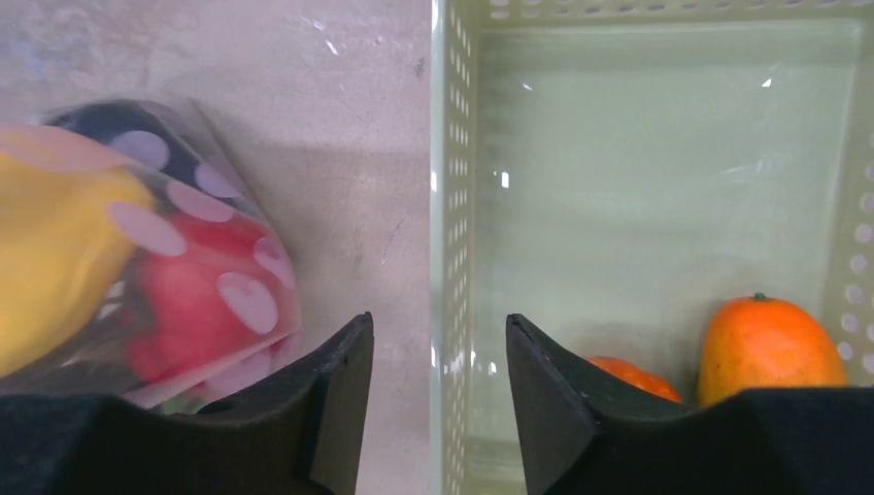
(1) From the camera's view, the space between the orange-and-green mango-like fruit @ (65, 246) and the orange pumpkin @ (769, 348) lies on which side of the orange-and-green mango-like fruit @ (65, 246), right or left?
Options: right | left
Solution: right
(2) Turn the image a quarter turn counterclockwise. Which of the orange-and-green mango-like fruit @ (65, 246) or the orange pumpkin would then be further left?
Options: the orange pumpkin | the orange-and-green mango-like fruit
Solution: the orange-and-green mango-like fruit
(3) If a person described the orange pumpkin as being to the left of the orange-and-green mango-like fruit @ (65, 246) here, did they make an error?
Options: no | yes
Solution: yes
